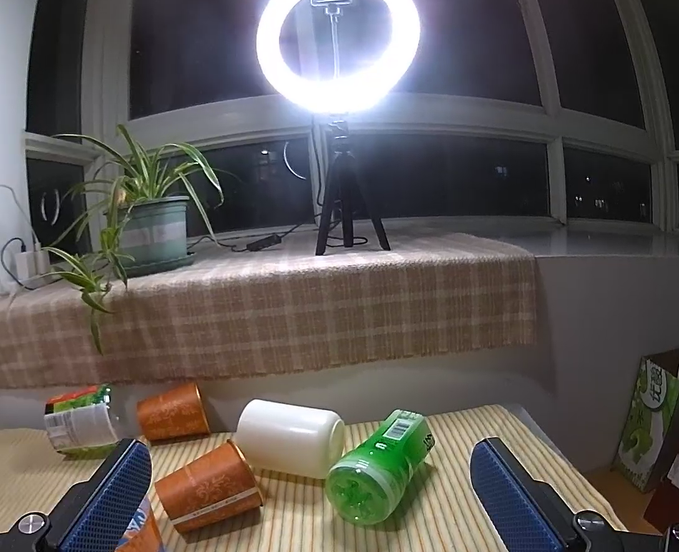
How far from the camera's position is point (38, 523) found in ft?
0.161

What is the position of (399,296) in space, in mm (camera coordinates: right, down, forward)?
(74, 24, 472)

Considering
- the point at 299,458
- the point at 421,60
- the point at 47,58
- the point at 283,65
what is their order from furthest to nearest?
1. the point at 421,60
2. the point at 47,58
3. the point at 283,65
4. the point at 299,458

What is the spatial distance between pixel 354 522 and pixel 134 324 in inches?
14.11

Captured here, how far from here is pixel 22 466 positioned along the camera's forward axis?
0.324 metres

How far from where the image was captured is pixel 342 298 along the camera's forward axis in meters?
0.463

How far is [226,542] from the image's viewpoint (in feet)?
0.850

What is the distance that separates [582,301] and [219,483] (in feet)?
1.787

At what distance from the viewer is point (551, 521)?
0.199 ft

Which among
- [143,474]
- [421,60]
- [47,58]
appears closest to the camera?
[143,474]

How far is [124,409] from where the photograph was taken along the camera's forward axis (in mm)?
433

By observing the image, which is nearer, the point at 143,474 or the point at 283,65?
the point at 143,474

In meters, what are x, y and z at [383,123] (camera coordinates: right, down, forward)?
(0.148, -0.501, 1.188)

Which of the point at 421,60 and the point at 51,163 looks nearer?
the point at 51,163

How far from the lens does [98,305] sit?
0.364 m

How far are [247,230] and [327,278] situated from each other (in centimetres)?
82.9

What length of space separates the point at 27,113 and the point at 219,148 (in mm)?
625

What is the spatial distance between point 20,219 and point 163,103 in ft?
2.109

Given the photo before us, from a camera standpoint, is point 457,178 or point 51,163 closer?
point 51,163

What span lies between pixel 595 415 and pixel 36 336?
0.933 m

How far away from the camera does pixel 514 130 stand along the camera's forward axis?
122.2 cm

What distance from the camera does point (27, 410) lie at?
1.442ft

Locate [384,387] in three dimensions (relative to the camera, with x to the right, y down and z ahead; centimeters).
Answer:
(6.1, 14.6, 49.3)
